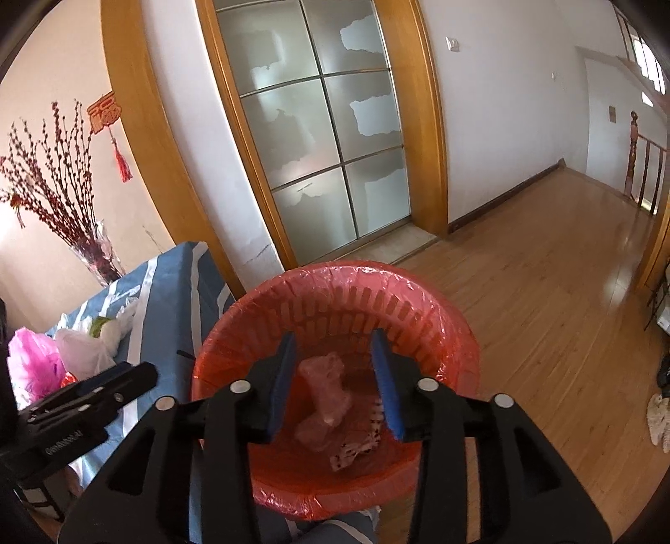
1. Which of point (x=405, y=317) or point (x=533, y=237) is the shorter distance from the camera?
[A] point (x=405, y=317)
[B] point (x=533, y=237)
A
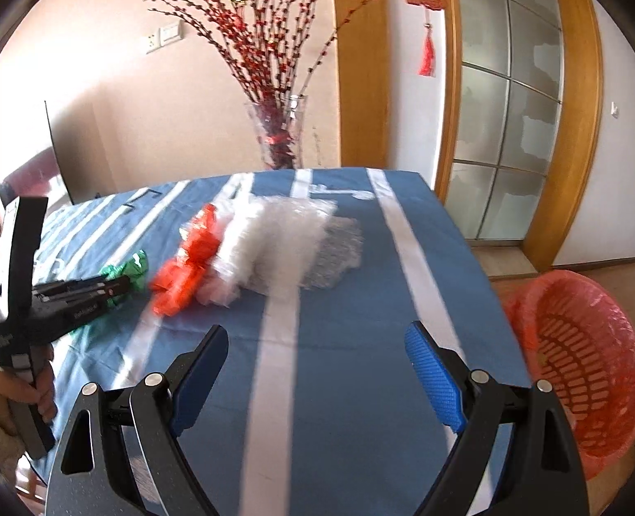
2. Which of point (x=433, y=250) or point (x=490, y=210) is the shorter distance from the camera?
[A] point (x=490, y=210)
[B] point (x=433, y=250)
B
